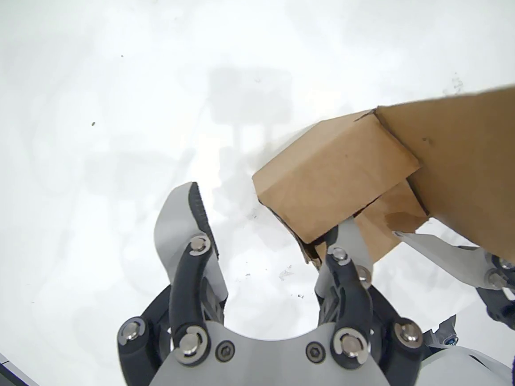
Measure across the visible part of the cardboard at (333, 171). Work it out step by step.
True size: about 6.8 cm
Endpoints: (278, 216), (386, 131)
Size in the image = sqrt((386 - 278)^2 + (216 - 131)^2) = 137 px
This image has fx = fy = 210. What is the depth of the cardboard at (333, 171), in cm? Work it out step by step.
Distance = focal length * true size / size in the image = 210 * 6.8 / 137 = 10.4 cm
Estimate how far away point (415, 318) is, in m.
0.268
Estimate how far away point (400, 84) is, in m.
0.185
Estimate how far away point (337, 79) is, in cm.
17.9
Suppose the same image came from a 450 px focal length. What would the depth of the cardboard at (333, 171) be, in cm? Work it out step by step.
Distance = focal length * true size / size in the image = 450 * 6.8 / 137 = 22.3 cm
